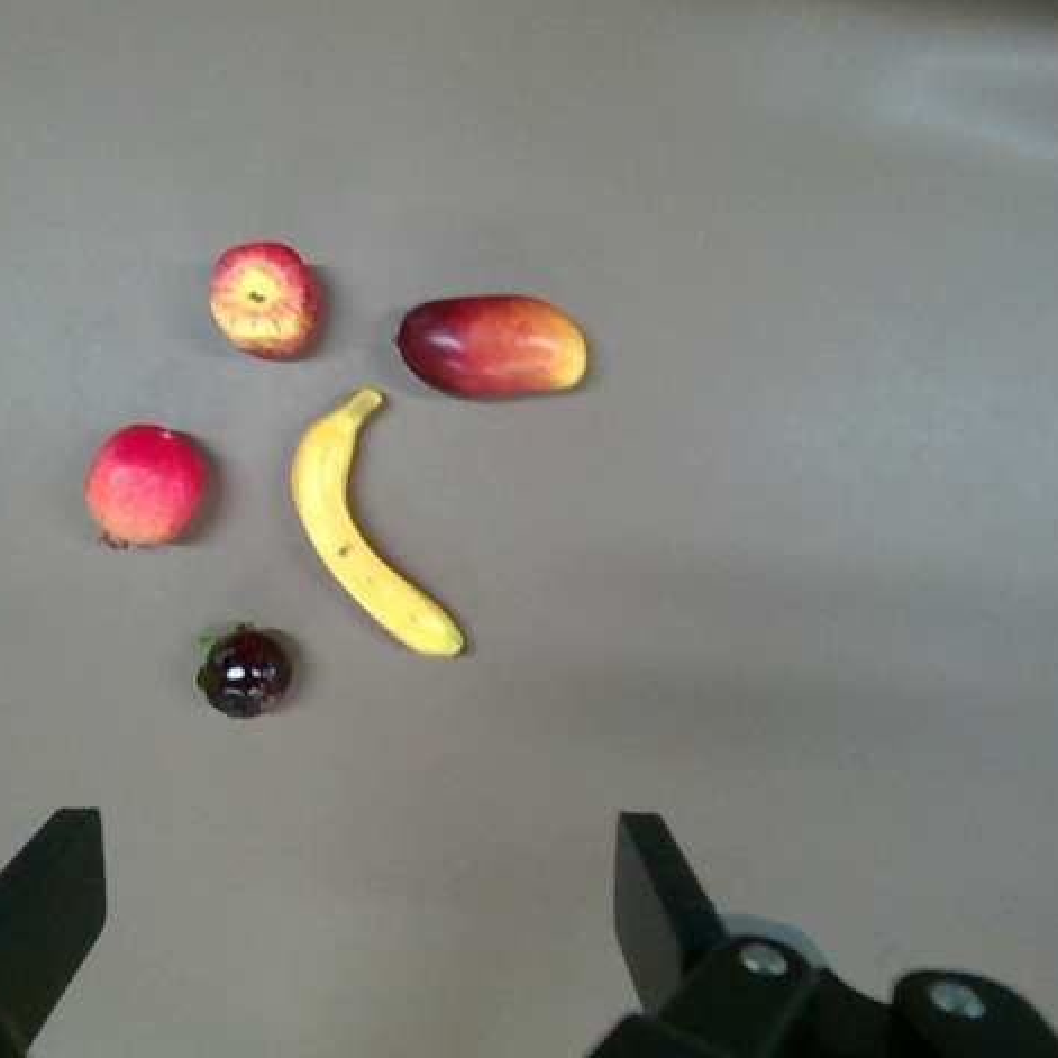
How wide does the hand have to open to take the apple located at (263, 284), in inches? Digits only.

2.7

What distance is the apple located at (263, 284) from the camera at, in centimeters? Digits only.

54.4

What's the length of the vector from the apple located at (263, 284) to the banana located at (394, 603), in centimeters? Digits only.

22.3

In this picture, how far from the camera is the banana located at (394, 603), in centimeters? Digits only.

58.7

